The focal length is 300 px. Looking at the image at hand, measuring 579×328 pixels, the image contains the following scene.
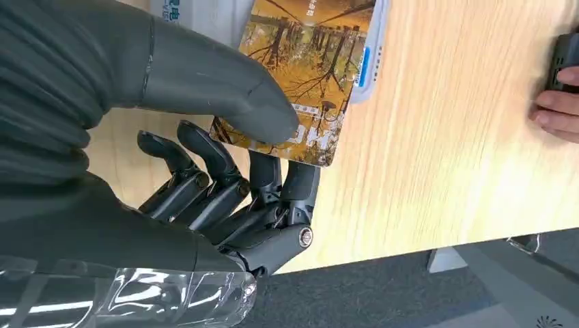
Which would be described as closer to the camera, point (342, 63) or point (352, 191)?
point (342, 63)

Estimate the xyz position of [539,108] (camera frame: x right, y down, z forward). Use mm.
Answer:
(232, -53, 273)

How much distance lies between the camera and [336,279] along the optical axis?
1.298 m

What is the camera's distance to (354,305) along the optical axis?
139.6 centimetres

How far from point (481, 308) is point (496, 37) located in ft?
7.143

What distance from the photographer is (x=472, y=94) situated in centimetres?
24.2

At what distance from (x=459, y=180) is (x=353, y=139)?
122 millimetres

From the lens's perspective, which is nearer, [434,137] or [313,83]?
[313,83]

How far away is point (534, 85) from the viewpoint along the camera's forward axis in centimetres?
26.3

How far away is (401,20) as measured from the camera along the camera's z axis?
0.660 feet

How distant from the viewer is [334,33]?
0.451 ft

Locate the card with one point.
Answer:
[307,61]

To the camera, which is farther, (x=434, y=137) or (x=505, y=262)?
(x=505, y=262)

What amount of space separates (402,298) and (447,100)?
1557 millimetres

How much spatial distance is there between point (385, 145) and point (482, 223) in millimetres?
158

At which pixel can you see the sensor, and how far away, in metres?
(372, 59), 0.181 metres

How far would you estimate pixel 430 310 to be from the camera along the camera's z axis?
1654 mm

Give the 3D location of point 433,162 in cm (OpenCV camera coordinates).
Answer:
(12.2, -0.3, 25.0)

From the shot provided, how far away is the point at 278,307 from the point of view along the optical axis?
121.6 cm
